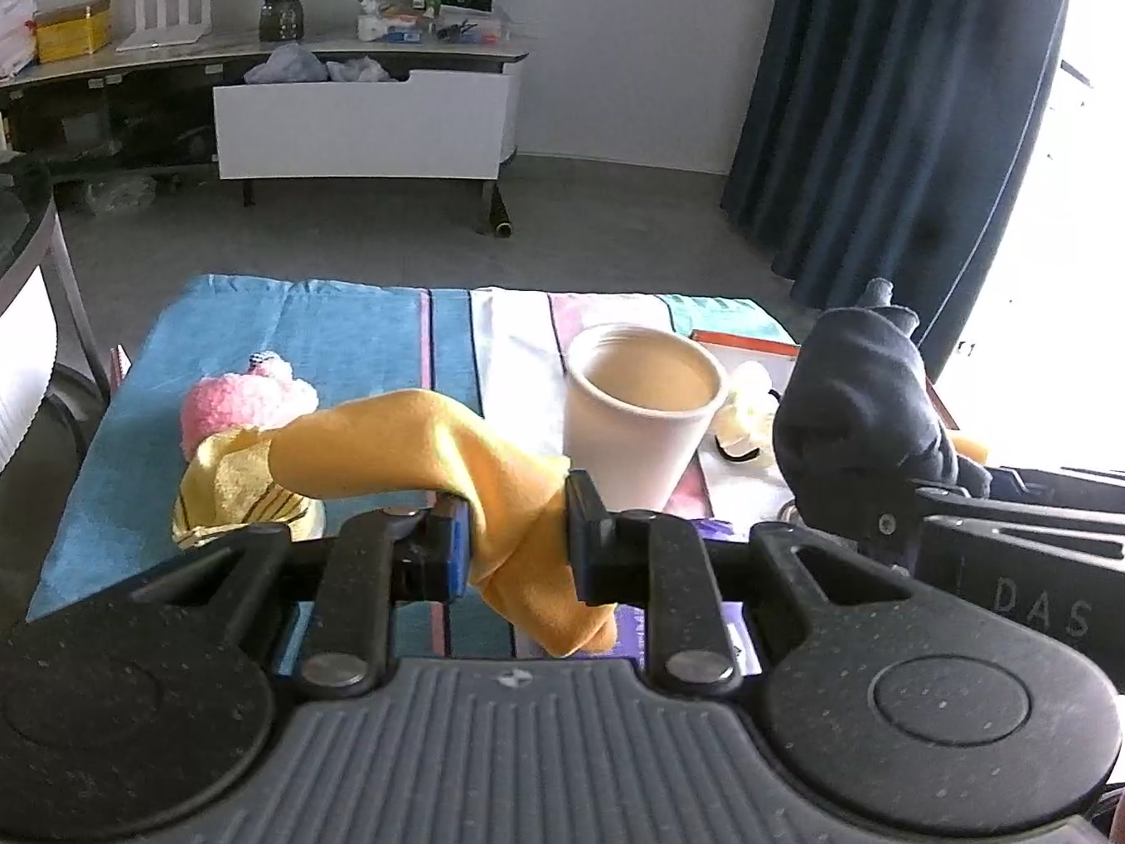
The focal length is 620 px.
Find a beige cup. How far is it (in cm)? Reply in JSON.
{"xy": [620, 442], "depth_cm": 29.9}
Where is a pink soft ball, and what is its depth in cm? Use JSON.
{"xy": [261, 397], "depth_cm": 33.3}
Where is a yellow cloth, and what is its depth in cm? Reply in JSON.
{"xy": [418, 438], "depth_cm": 13.2}
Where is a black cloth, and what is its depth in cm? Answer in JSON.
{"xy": [855, 412], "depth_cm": 13.3}
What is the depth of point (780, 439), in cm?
15.0
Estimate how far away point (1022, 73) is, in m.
0.664
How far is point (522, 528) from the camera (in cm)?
13.0
